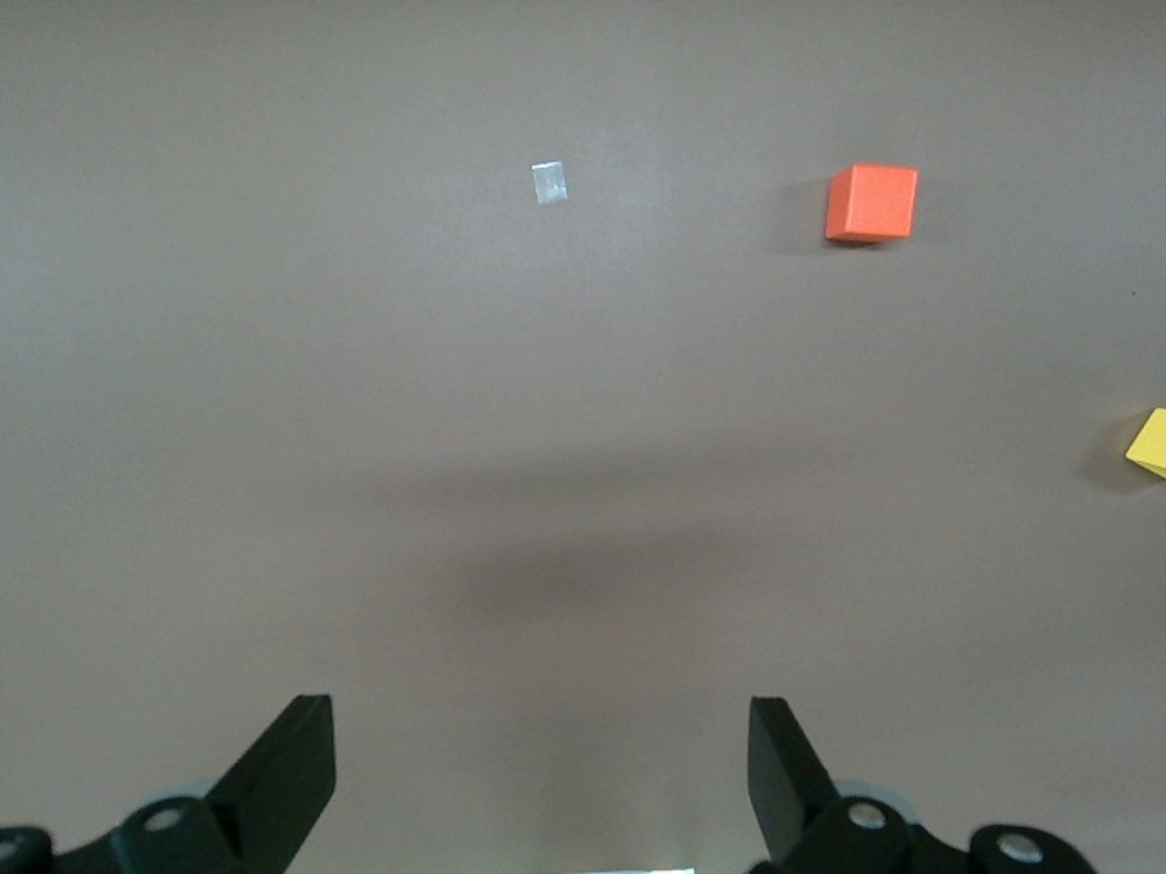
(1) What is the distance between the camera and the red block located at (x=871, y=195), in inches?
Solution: I'd estimate 20.3 inches.
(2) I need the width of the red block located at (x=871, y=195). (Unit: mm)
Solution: Maybe 60 millimetres.
